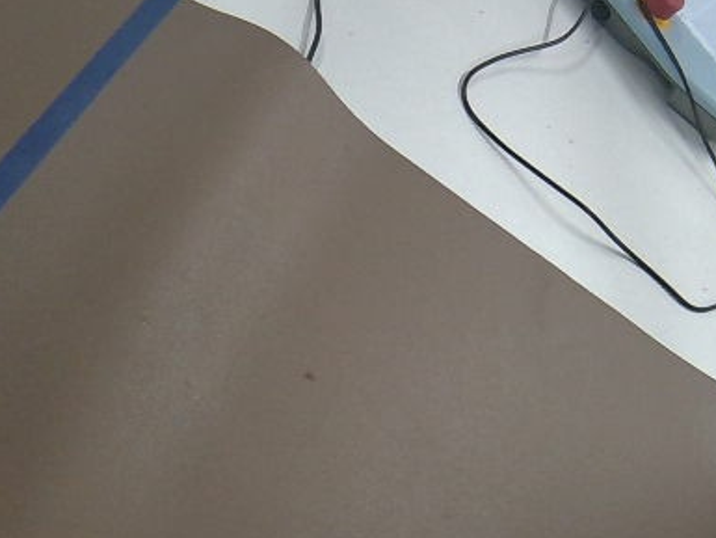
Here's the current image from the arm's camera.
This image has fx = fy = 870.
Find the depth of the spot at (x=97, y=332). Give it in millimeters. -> 274 mm
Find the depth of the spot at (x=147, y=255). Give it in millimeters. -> 295 mm
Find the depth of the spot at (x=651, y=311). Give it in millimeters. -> 578 mm
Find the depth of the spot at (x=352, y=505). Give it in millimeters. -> 290 mm
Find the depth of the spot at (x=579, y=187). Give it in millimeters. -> 597 mm
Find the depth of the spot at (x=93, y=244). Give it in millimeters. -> 287 mm
